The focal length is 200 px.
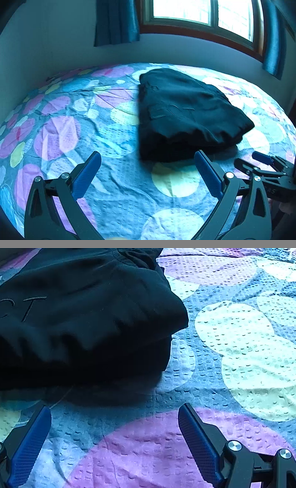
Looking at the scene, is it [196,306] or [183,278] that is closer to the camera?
[196,306]

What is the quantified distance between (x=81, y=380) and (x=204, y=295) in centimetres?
18.4

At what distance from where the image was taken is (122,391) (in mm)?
166

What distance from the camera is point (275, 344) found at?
180 millimetres

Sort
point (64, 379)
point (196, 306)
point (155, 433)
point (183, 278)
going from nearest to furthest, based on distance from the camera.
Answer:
point (155, 433) → point (64, 379) → point (196, 306) → point (183, 278)

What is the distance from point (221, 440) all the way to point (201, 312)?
0.170 meters

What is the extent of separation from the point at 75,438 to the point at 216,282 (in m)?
0.267

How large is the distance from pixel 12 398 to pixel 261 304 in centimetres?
31.5

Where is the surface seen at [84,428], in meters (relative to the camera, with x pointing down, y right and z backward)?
(0.049, -0.048, -0.145)

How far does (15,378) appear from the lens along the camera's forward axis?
0.537ft

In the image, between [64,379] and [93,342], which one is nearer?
[93,342]

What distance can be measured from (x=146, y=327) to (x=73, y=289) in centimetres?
10.4

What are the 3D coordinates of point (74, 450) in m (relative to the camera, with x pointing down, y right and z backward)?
(0.063, -0.053, -0.132)

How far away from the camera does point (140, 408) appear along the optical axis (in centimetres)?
15.4

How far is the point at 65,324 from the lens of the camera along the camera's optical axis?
6.14 inches

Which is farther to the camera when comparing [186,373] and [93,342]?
[186,373]

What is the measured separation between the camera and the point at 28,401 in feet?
0.531

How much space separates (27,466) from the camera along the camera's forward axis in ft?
0.227

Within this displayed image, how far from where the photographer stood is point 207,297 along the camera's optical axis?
0.236 meters

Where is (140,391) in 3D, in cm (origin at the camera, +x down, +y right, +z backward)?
(1.9, -0.6, -16.4)

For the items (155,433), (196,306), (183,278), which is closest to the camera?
(155,433)

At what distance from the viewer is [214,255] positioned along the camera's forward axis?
309 millimetres

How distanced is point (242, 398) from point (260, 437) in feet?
0.119
